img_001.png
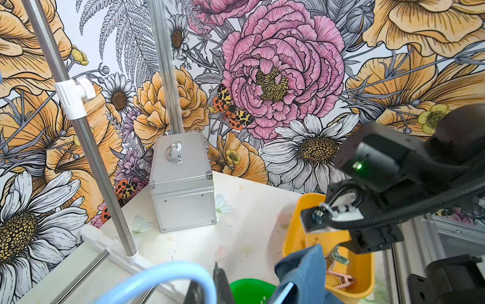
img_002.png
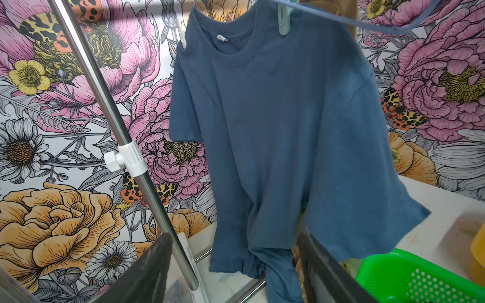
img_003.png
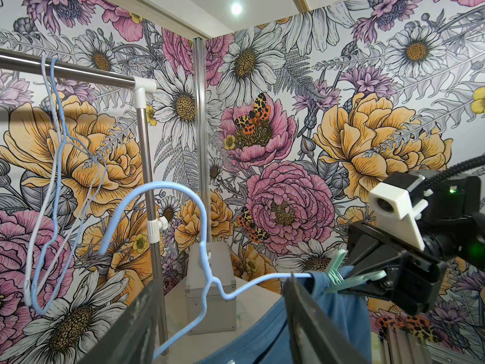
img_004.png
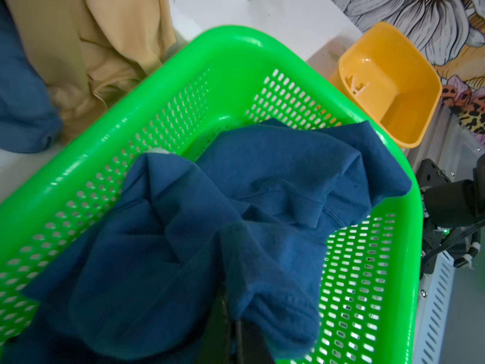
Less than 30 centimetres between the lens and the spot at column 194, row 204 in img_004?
yes

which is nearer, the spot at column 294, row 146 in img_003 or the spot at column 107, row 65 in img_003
the spot at column 107, row 65 in img_003

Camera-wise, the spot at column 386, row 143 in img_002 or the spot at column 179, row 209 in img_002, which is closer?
the spot at column 386, row 143 in img_002

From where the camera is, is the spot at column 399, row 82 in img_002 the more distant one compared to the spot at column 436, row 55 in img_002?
yes

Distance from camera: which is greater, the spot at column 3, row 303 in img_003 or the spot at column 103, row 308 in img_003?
the spot at column 103, row 308 in img_003

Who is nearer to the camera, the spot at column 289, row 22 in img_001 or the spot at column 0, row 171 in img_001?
the spot at column 0, row 171 in img_001

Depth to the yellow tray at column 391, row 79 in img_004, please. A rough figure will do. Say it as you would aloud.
forty-four centimetres

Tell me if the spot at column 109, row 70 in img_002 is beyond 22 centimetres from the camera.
yes

